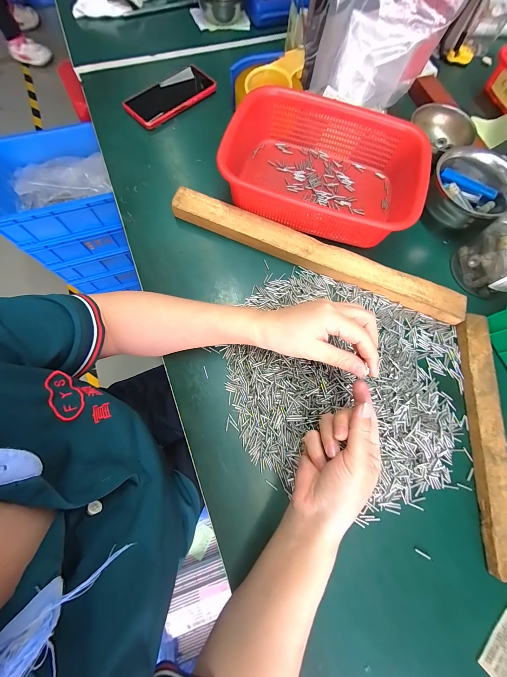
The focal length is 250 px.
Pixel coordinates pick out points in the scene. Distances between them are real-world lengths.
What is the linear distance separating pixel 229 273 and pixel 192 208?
0.367ft

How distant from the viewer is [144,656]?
6.74 inches

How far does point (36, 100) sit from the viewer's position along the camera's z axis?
60.56 inches

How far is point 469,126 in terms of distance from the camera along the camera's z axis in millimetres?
405

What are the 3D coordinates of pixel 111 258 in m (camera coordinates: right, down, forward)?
(-0.505, -0.285, 0.874)

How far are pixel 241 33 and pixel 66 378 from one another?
0.76 m

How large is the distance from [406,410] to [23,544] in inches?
14.39

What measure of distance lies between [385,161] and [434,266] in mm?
196

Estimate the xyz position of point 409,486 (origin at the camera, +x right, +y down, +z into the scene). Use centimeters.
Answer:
(18.7, 17.7, 29.4)

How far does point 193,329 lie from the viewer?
0.27 m

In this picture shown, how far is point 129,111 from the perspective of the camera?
1.444 ft

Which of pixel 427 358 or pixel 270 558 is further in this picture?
pixel 427 358

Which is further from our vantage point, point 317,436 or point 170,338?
point 170,338

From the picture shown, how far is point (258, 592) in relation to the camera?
0.23 m

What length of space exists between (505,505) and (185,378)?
15.84 inches

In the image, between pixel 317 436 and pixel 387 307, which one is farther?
pixel 387 307

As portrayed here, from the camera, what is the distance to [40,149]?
0.74 metres

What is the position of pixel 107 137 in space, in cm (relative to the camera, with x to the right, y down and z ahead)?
(-25.7, -35.2, 43.1)

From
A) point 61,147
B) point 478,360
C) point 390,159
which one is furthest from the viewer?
point 61,147

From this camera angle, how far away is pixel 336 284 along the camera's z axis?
36.9 cm

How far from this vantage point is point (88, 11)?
0.53m

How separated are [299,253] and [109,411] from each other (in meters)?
0.31

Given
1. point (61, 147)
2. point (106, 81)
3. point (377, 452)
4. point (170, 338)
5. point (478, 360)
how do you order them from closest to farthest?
1. point (377, 452)
2. point (170, 338)
3. point (478, 360)
4. point (106, 81)
5. point (61, 147)
